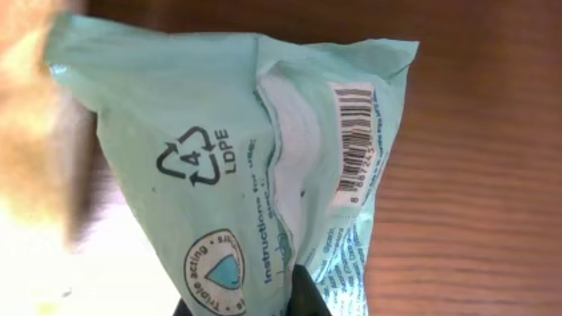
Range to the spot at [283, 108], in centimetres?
It's roughly 9.6 centimetres from the lens.

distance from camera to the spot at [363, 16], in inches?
Estimated at 4.6 inches.

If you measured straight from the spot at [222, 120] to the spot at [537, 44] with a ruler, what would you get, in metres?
Roughly 0.102 metres.

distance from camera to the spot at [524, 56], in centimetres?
The spot at [524, 56] sits about 13.3 centimetres away.

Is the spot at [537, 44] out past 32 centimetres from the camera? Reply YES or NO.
NO.

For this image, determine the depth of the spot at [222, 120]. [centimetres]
Estimated at 8.4 centimetres.

